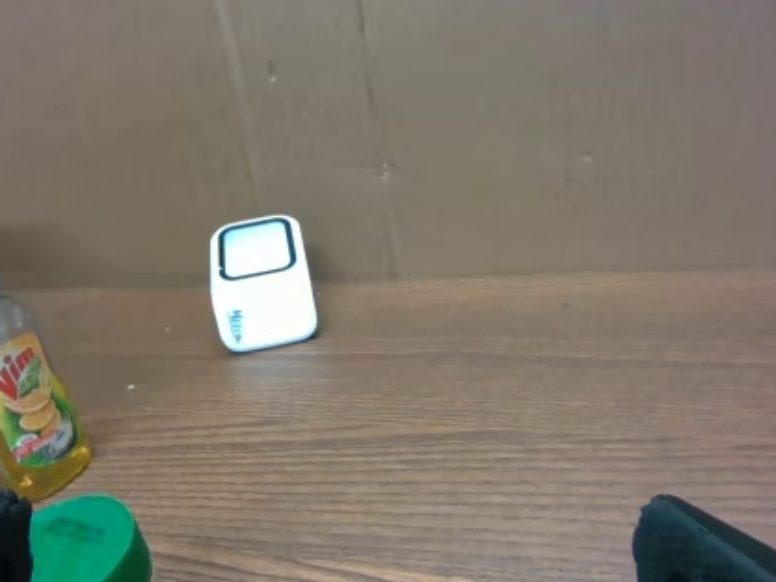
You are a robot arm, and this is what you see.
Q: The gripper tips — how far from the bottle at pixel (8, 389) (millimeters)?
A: 356 millimeters
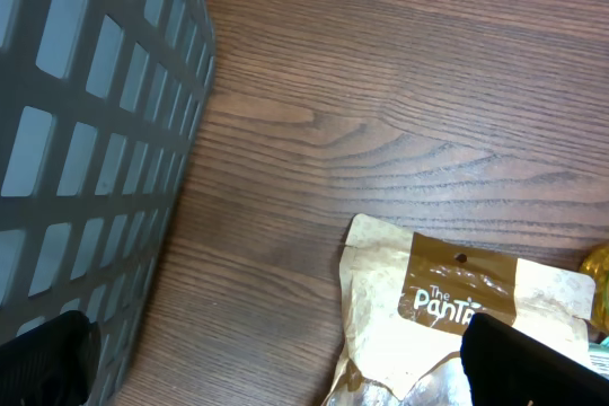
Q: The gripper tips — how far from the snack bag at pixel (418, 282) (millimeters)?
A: 176 millimeters
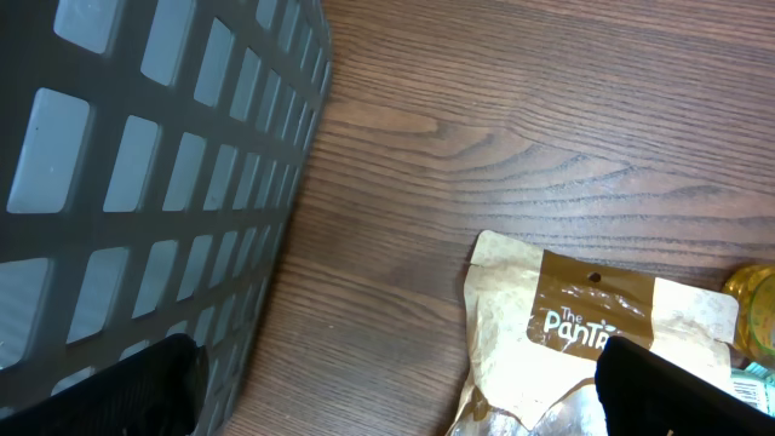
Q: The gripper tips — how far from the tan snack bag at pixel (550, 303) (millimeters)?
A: 177 millimeters
